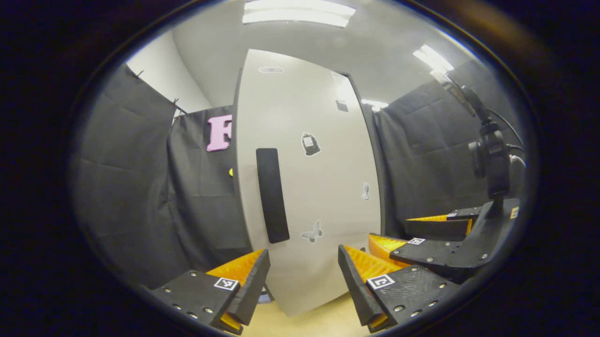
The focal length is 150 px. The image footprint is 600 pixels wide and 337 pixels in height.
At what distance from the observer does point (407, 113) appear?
121.8cm

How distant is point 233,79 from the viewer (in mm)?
1814

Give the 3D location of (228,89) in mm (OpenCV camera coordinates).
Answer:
(-1228, -1588, 2022)

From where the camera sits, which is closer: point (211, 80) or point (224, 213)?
point (224, 213)

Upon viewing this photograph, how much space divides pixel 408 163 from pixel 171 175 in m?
1.901

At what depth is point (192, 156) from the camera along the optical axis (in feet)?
2.820

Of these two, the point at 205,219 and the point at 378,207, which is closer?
the point at 378,207

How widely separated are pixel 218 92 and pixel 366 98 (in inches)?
110.25

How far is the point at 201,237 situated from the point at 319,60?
251.9cm

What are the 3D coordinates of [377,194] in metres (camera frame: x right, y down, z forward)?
(0.226, 0.082, 0.387)

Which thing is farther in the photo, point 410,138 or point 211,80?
point 211,80

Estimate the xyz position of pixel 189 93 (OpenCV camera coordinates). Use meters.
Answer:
(-1.586, -1.255, 1.456)

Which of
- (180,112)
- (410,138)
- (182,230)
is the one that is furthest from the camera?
(410,138)

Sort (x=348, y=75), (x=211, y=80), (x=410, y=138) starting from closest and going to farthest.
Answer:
(x=348, y=75)
(x=410, y=138)
(x=211, y=80)

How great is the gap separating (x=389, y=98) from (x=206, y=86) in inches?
137.32

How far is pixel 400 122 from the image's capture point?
1.261 metres

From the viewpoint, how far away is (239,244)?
785mm

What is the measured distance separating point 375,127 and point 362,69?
1.322m

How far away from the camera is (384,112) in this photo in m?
1.327

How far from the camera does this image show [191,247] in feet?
2.192

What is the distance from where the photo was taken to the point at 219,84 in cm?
182.2

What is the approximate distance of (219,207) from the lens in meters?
0.823

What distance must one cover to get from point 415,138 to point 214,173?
5.717 ft
